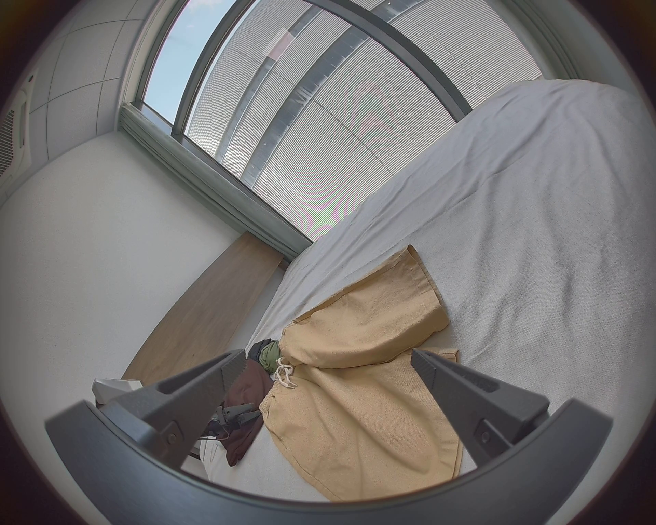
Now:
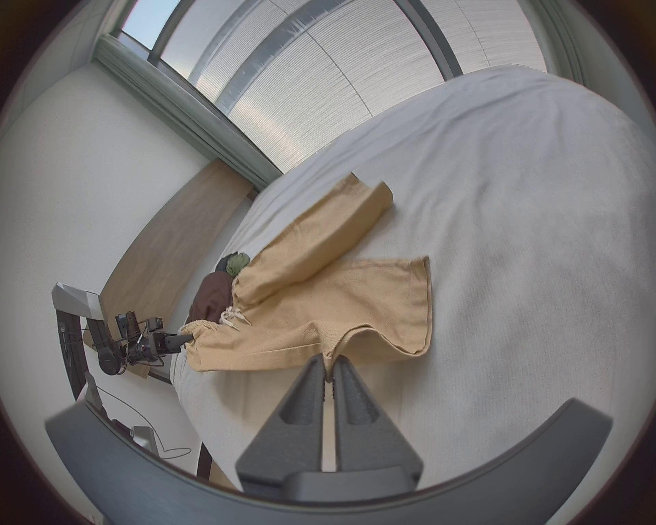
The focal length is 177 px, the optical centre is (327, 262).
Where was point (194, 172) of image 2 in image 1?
[225, 246]
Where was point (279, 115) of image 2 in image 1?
[302, 185]
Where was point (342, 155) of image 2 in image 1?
[373, 226]
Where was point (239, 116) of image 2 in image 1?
[264, 189]
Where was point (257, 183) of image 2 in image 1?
[287, 253]
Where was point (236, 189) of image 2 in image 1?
[267, 262]
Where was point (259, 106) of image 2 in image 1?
[282, 177]
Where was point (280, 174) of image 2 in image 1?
[310, 244]
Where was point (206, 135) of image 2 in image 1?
[235, 209]
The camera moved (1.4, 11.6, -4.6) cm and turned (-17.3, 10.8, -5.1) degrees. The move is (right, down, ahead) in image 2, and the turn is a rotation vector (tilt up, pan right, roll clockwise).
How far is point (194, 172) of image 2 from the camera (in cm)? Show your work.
Same point in image 1: (225, 246)
Lens distortion: too large to triangulate
Estimated depth ≈ 105.4 cm
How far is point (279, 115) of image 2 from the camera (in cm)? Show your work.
Same point in image 1: (302, 185)
Lens distortion: too large to triangulate
Estimated depth ≈ 96.9 cm
